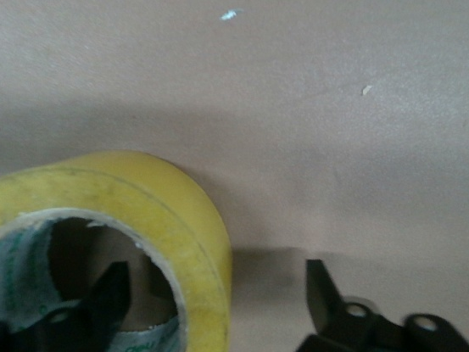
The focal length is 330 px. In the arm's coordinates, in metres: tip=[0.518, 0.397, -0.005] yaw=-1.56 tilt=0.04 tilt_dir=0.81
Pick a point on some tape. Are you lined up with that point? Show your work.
Tape: at (132, 192)
Going straight down, the gripper lands at: (217, 269)
Error right in the picture: about -0.021 m
Error up in the picture: about 0.051 m
Picture right, in the arm's axes = (cos(yaw), sin(yaw)) = (cos(-1.56), sin(-1.56)) = (0.011, -1.000)
Picture up, in the arm's axes = (-sin(yaw), cos(yaw)) = (1.000, 0.011)
Move = error right * picture right + error up * picture up = -0.021 * (0.011, -1.000) + 0.051 * (1.000, 0.011) = (0.051, 0.022) m
Goal = tip + move = (0.518, 0.397) + (0.051, 0.022) = (0.569, 0.419) m
Length of the move = sqrt(0.051^2 + 0.022^2) = 0.056 m
Lined up (within 0.02 m)? 0.056 >= 0.02, so no
